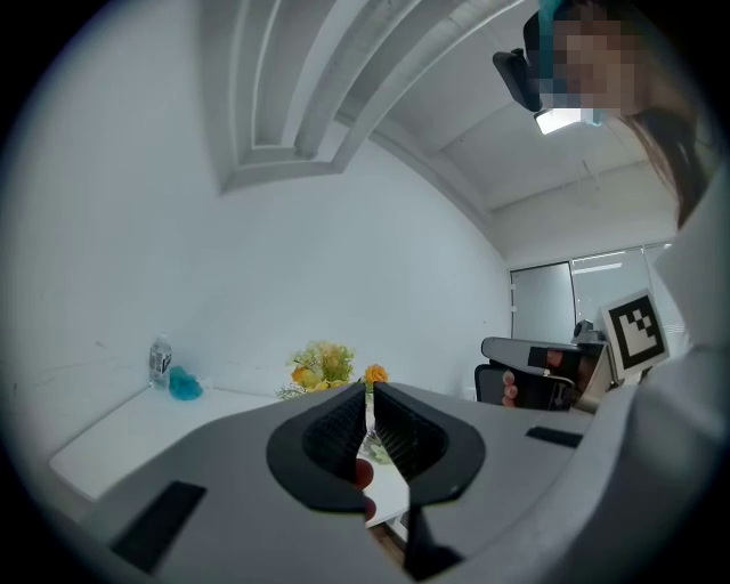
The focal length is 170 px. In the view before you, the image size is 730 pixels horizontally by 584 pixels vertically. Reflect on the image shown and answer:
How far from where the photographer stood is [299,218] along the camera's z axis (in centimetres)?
78.1

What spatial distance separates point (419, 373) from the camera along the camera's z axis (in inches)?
42.12

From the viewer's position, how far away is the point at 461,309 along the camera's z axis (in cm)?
139.5

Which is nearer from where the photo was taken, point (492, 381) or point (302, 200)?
point (302, 200)

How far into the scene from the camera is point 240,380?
57.7 centimetres

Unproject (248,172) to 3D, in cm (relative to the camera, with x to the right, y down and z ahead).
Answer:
(-60.3, -61.4, 65.5)

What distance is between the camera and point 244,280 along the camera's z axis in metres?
0.636

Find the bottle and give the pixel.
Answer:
(159, 361)

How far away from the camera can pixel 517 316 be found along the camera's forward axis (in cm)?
202.1

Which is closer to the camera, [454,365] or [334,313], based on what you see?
[334,313]

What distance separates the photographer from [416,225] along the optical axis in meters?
1.207

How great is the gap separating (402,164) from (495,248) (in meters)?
1.790

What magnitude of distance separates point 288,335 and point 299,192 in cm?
72.4

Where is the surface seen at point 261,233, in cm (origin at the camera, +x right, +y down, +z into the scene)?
(-48.2, -27.9, 68.5)

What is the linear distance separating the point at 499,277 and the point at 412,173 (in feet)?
5.756

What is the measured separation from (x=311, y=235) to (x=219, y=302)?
0.518 meters

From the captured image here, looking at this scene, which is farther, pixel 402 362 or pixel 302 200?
pixel 402 362

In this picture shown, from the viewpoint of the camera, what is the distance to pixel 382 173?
3.608 ft
